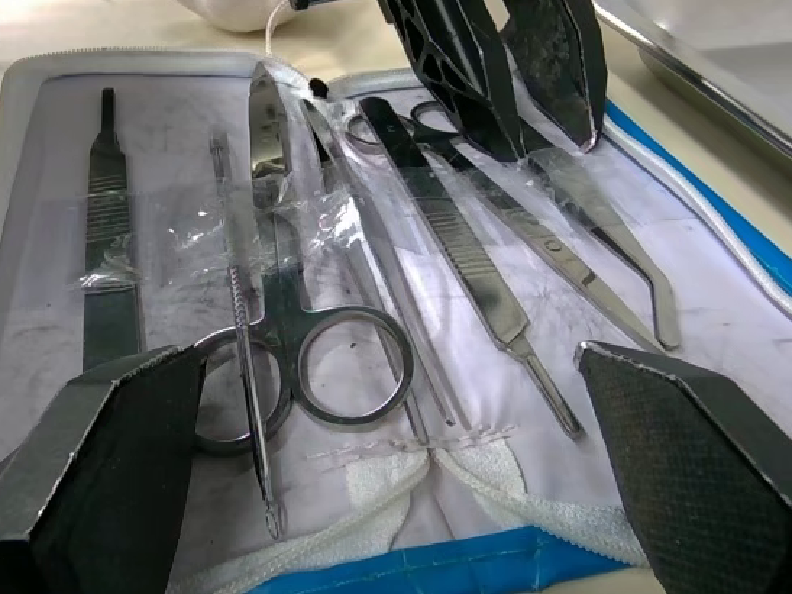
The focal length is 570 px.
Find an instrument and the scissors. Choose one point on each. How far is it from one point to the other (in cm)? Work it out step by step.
Instrument: at (497, 307), depth ~ 11.6 cm
Scissors: at (288, 326), depth ~ 11.2 cm
Offset in the image plane ~ 4.3 cm
Depth offset = 11.6 - 11.2 = 0.4 cm
Straight-line distance = sqrt(offset in the image plane**2 + depth offset**2) = sqrt(4.3**2 + 0.4**2) = 4.3 cm
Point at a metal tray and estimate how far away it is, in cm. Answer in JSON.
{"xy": [715, 39], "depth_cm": 20.3}
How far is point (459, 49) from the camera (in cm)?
14.7
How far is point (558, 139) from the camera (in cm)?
15.9
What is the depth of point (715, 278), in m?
0.121
